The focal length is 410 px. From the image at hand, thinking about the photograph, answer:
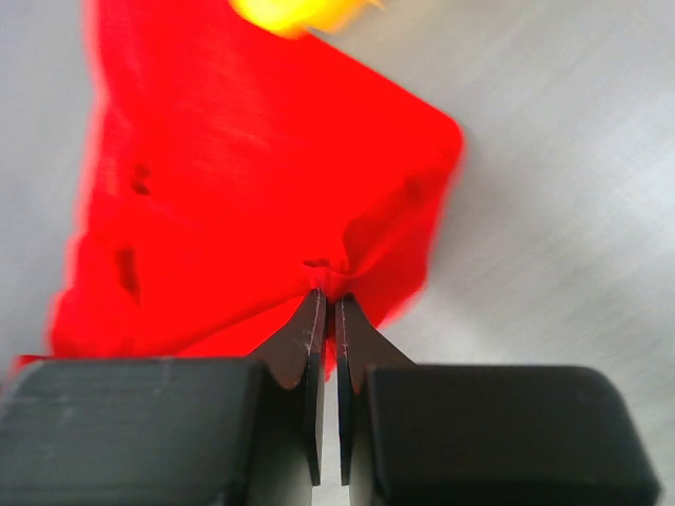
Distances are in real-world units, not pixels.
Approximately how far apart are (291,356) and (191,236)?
0.246m

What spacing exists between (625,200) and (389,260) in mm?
122

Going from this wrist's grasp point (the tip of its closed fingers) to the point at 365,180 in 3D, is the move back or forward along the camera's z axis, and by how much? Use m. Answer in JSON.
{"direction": "forward", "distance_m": 0.097}

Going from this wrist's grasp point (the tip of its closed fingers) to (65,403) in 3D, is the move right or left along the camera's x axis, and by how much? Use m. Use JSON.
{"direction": "left", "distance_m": 0.019}

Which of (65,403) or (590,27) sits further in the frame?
(590,27)

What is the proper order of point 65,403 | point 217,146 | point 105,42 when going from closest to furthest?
point 65,403 → point 217,146 → point 105,42

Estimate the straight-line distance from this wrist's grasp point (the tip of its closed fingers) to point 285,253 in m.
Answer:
0.130

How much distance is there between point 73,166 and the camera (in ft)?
1.237

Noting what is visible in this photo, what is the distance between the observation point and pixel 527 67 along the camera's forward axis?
0.697 ft

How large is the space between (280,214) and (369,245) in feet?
0.225

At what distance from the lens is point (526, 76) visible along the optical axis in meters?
0.213

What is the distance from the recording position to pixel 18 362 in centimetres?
46.9

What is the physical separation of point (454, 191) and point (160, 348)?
0.257 metres

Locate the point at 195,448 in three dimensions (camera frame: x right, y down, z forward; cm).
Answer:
(-1.1, 1.5, 3.2)

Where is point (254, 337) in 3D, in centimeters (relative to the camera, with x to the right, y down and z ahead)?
(-5.7, 5.8, 28.0)

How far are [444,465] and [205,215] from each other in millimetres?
291

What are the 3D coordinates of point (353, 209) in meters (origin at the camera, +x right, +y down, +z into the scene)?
(0.009, -0.026, 0.250)

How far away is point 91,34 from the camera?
342 millimetres

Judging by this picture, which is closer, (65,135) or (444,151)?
(444,151)

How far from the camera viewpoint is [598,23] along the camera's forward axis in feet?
0.646

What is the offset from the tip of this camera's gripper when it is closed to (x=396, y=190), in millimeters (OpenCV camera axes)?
(36, -54, 90)

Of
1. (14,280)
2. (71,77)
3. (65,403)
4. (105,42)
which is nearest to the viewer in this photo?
(65,403)

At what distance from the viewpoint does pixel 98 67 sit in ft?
1.128

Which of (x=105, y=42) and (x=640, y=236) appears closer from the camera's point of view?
(x=640, y=236)

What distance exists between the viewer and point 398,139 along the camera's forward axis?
239 mm

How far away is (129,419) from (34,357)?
538 millimetres

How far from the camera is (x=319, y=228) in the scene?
0.260 m
